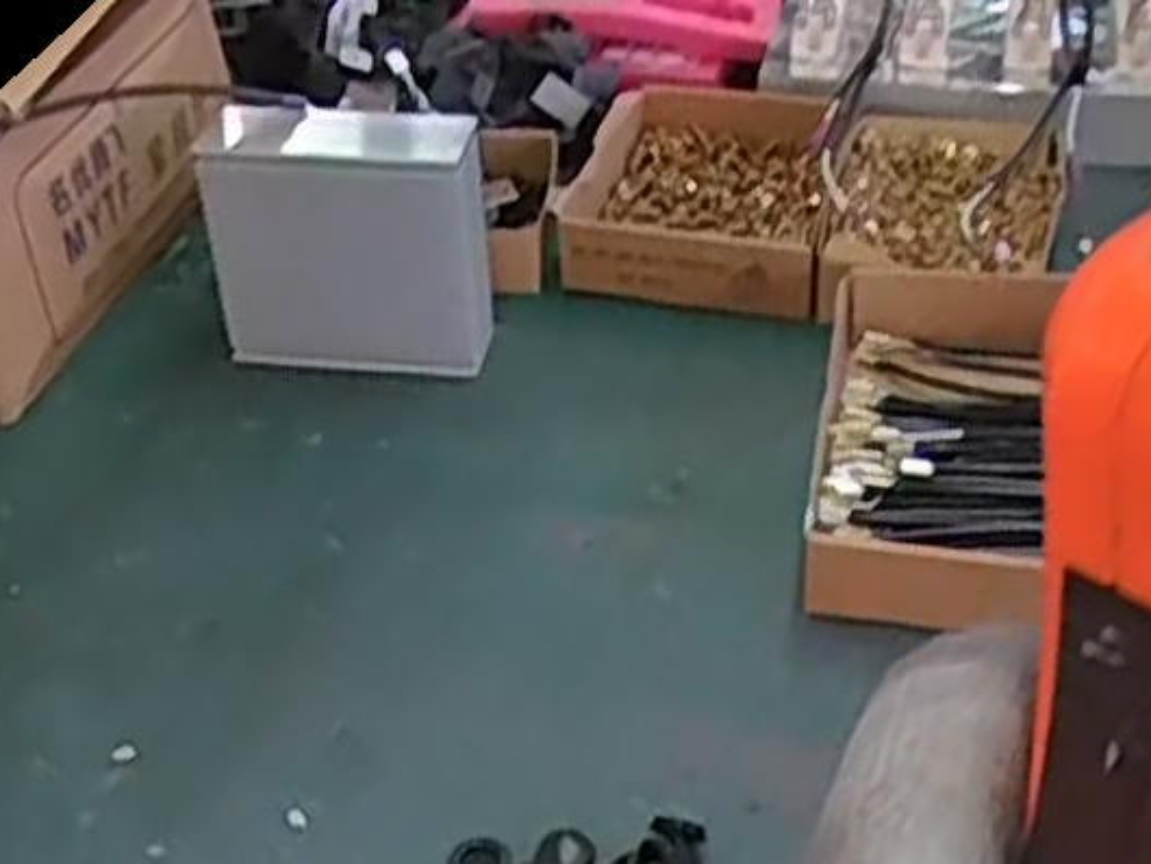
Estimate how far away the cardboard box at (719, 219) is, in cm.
110.8
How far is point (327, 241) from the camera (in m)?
0.94
